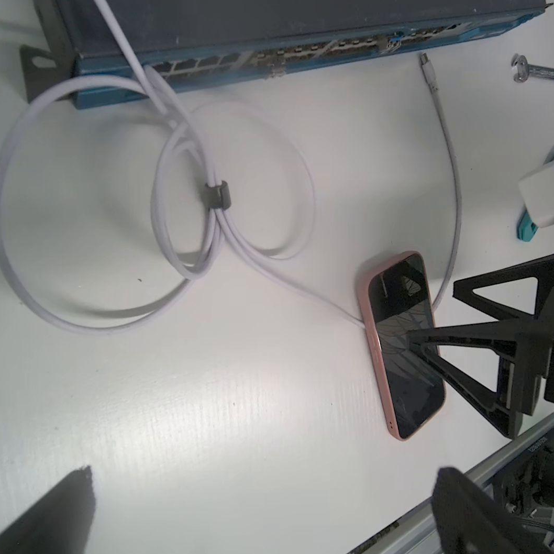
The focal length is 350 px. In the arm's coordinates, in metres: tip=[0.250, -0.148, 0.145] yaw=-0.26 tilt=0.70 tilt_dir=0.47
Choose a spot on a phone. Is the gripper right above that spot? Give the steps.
Phone: at (394, 294)
Where the gripper would land: (143, 370)
Error right in the image ~ 0.203 m
Error up in the image ~ 0.037 m
Image right, in the arm's axes = (cos(yaw), sin(yaw)) = (cos(-0.26), sin(-0.26)) = (0.966, -0.257)
Image up, in the arm's axes = (-sin(yaw), cos(yaw)) = (0.257, 0.966)
Move = error right * image right + error up * image up = 0.203 * (0.966, -0.257) + 0.037 * (0.257, 0.966) = (0.206, -0.016) m
Target = tip + move = (0.250, -0.148) + (0.206, -0.016) = (0.456, -0.164) m
Length of the move = sqrt(0.206**2 + (-0.016)**2) = 0.207 m
Lined up (within 0.02 m)? 0.207 >= 0.02, so no
